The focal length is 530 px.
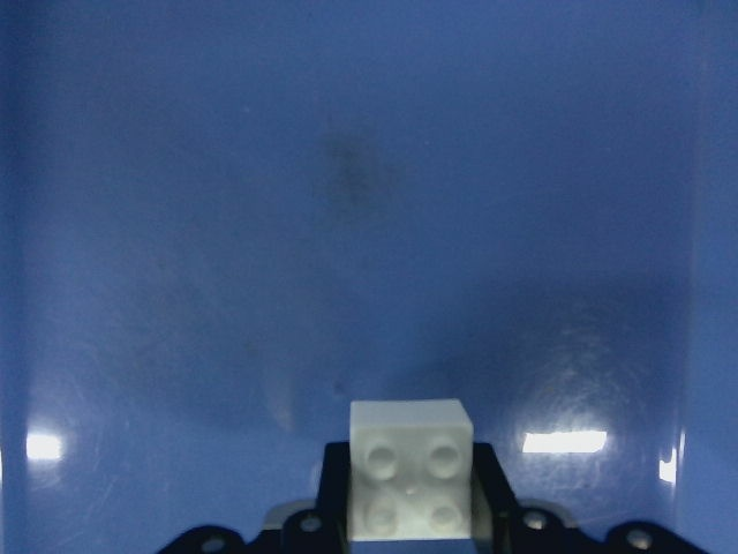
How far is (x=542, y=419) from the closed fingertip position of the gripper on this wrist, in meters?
0.046

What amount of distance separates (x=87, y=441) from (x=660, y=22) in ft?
0.740

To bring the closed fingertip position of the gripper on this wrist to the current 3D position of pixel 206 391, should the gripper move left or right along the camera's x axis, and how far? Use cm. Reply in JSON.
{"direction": "left", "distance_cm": 6.6}

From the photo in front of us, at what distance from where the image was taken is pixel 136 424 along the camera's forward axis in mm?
175

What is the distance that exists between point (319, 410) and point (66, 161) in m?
0.113

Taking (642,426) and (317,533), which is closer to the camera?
(317,533)

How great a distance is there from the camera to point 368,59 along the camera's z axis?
16.6 cm

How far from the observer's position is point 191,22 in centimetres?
16.6

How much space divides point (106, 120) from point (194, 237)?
0.149ft

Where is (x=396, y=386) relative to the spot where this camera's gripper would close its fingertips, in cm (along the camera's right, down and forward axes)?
(-0.5, -2.3, 1.2)

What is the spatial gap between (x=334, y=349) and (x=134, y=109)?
0.099 metres

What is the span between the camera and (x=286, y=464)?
175 millimetres

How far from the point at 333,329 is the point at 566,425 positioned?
8.1 cm

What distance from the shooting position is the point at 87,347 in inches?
6.82

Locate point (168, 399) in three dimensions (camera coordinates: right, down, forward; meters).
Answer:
(-0.066, 0.039, 0.174)

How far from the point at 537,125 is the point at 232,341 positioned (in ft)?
0.388

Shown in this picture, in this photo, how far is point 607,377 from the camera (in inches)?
6.74

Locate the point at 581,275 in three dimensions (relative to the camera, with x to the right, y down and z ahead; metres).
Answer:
(0.066, -0.001, 0.169)

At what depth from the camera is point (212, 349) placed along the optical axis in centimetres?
17.3

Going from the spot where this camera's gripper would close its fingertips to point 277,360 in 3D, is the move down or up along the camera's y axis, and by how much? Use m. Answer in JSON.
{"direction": "up", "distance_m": 0.031}

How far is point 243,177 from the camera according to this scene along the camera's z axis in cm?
16.9

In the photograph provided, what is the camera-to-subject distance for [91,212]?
17.0 centimetres

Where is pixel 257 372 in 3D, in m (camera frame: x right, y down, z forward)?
(-0.037, 0.030, 0.173)

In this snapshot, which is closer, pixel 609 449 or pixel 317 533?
pixel 317 533
